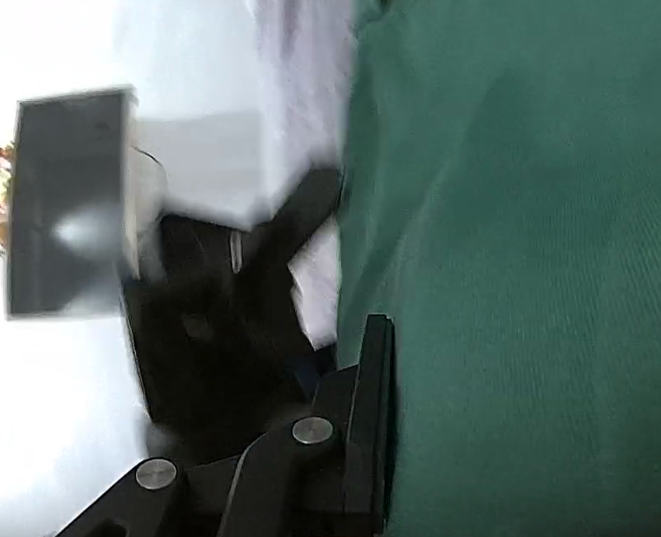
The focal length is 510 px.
dark screen pixel ... x=70, y=203
